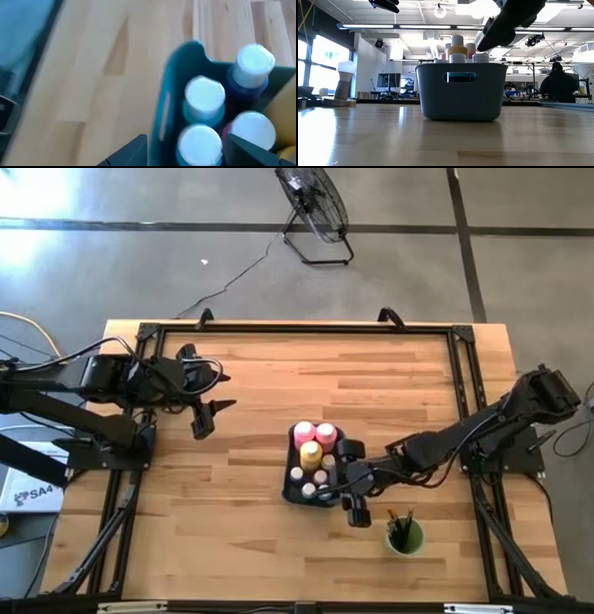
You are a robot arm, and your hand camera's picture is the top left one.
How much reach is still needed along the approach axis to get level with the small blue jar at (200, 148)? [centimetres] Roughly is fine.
Still 1 cm.
